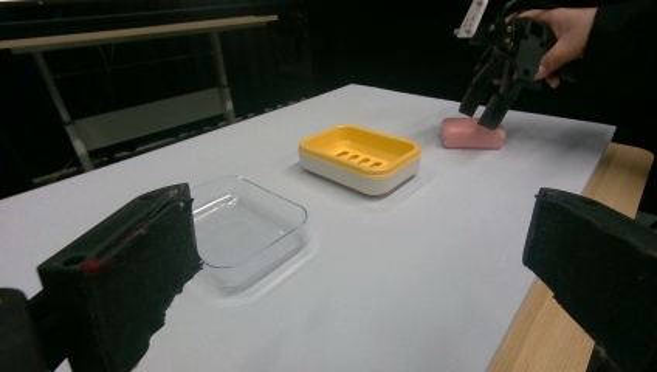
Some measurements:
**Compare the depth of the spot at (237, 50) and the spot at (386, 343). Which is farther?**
the spot at (237, 50)

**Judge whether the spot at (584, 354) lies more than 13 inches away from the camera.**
no

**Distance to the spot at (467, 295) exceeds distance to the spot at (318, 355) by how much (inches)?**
1.4 inches

